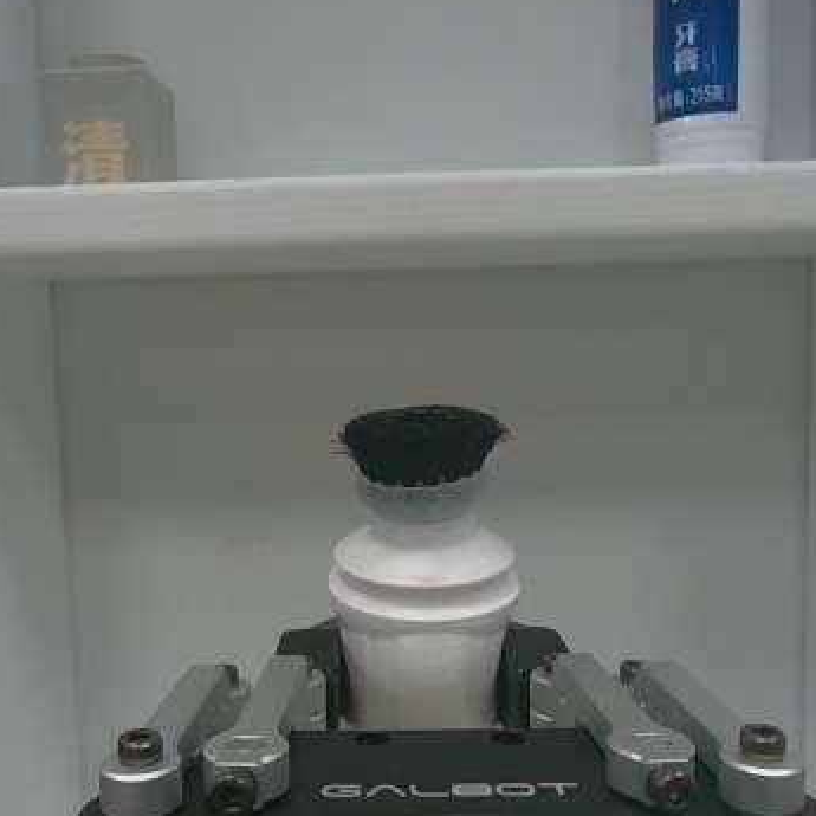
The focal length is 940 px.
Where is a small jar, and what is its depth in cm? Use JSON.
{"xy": [107, 117], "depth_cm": 27.3}
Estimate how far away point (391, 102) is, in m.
0.321
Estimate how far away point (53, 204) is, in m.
0.245
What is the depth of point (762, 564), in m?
0.334
